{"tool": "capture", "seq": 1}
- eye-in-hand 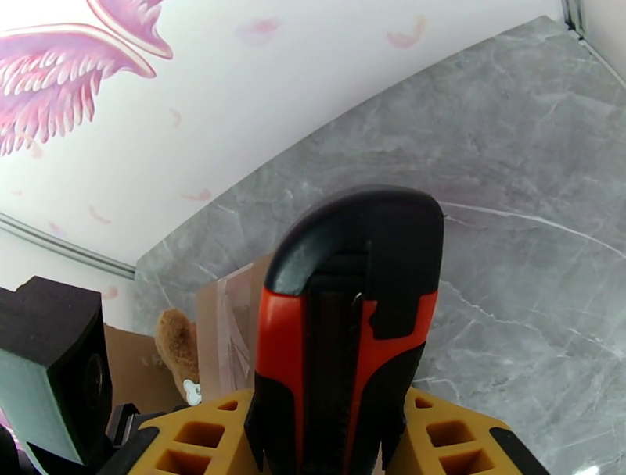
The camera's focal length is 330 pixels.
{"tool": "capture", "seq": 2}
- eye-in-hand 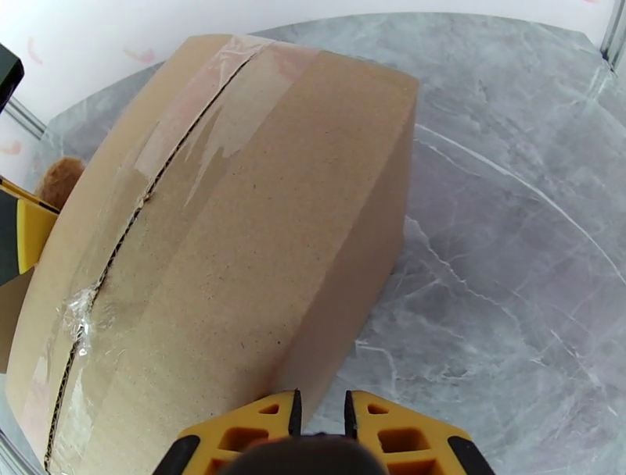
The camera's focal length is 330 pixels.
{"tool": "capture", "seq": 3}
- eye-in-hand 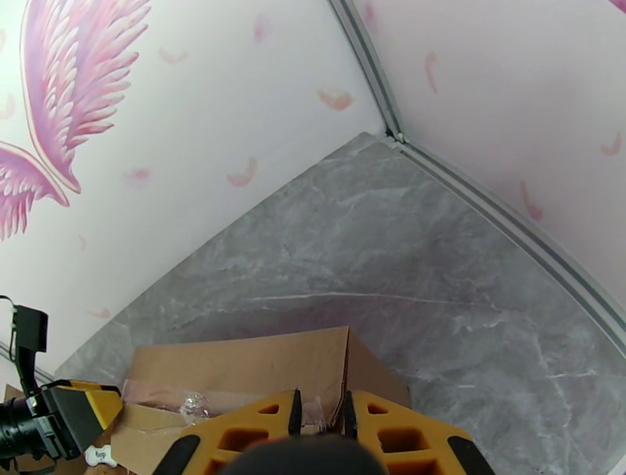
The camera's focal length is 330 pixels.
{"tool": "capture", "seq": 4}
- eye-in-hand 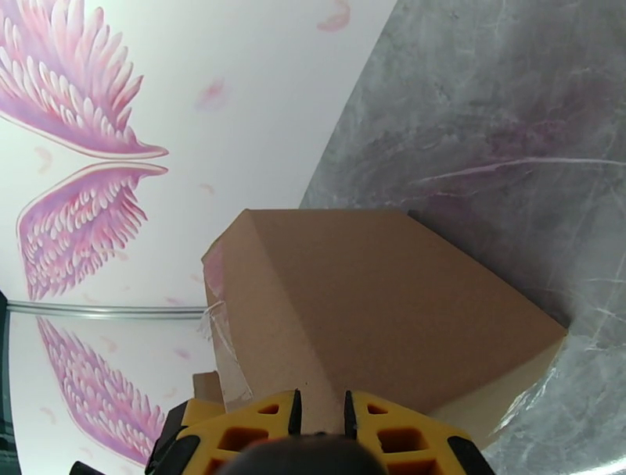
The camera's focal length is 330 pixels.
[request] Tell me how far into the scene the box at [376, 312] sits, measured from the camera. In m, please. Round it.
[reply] The camera is 0.17 meters from the box at [376, 312].
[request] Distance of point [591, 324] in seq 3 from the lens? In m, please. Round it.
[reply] It's 0.25 meters away.
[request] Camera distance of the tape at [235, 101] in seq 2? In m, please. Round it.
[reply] I'd say 0.11 meters.
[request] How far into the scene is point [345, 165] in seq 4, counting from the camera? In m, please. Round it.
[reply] Its depth is about 0.49 meters.
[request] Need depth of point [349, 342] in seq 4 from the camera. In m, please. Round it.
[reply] About 0.14 meters.
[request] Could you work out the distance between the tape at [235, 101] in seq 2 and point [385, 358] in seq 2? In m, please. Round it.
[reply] That's roughly 0.20 meters.
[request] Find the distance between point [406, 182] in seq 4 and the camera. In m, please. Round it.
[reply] It's roughly 0.35 meters from the lens.
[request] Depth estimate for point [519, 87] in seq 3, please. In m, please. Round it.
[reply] Estimated at 0.28 meters.
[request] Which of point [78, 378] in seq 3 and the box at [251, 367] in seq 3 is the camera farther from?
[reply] Point [78, 378] in seq 3, by depth.
